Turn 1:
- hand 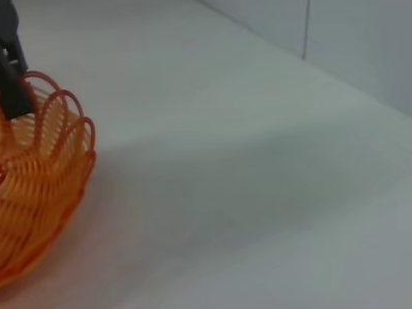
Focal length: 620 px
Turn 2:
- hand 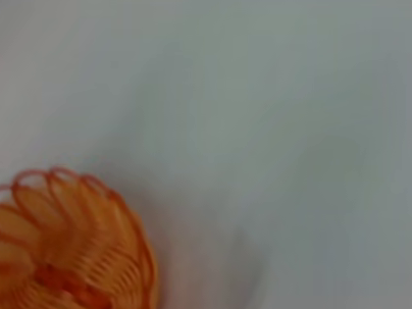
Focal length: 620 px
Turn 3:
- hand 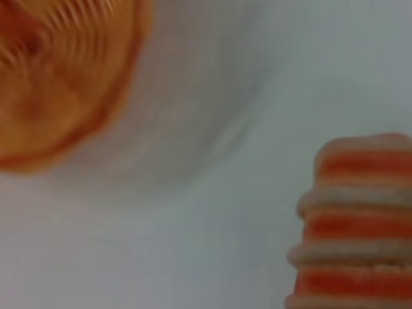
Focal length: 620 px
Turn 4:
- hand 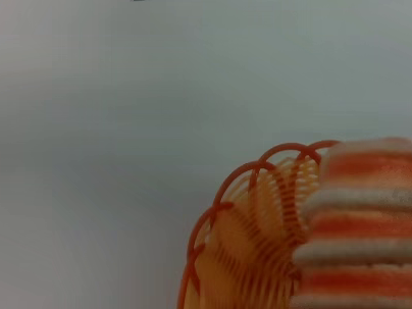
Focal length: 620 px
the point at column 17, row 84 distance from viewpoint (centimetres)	33.9
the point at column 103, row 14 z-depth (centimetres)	37.3
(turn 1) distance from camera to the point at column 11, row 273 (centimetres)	36.1
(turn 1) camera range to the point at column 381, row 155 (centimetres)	47.6
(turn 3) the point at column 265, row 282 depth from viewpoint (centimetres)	23.5
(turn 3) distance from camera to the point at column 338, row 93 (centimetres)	24.9
